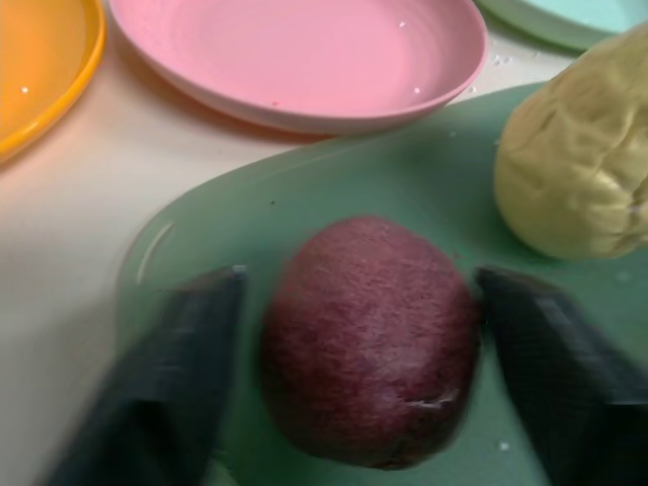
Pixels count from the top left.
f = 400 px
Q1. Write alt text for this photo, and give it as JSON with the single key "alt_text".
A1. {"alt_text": "Dark gripper fingers on either side of a round maroon object on a green surface, with a yellowish lumpy object and colourful dishes nearby."}

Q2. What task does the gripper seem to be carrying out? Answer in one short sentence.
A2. It seems to be picking up or putting down a round object on a green surface.

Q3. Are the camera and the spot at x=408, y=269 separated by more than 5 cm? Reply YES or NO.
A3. YES.

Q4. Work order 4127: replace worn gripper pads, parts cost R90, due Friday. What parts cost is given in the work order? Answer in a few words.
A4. R90

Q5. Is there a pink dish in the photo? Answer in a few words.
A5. Yes, there is.

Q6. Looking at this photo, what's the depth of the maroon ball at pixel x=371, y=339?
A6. From where the picture was taken, the maroon ball at pixel x=371, y=339 is about 7.9 cm away.

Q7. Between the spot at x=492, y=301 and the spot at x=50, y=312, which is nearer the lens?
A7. Between the spot at x=50, y=312 and the spot at x=492, y=301, the one that comes first in depth is the spot at x=492, y=301.

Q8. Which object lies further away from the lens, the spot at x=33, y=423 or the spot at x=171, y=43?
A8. Of the spot at x=33, y=423 and the spot at x=171, y=43, the one farther from the camera is the spot at x=171, y=43.

